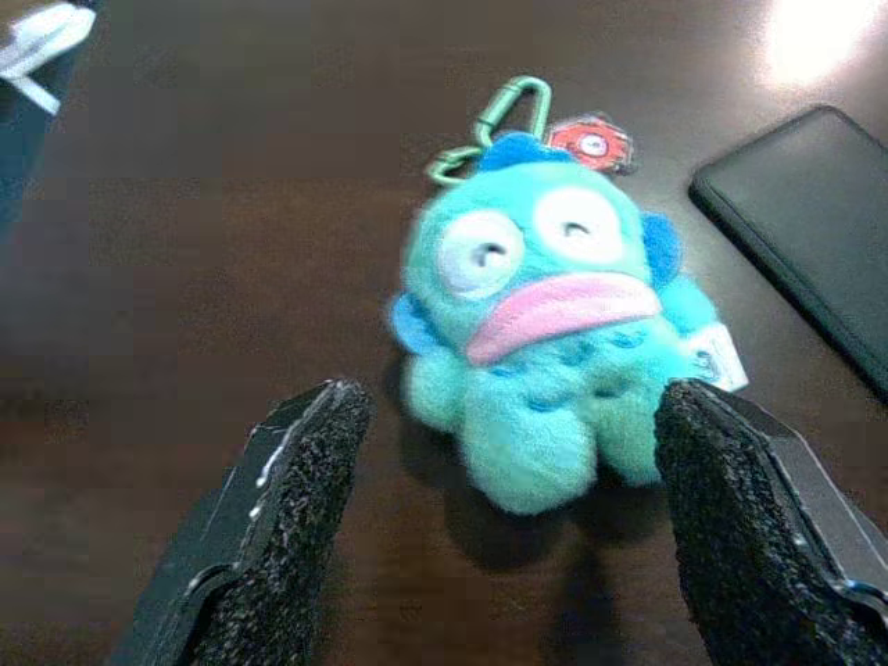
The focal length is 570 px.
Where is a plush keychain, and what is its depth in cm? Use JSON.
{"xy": [548, 325], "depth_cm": 12.3}
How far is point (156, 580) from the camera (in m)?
0.067
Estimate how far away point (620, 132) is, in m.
0.211
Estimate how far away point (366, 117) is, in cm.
23.0
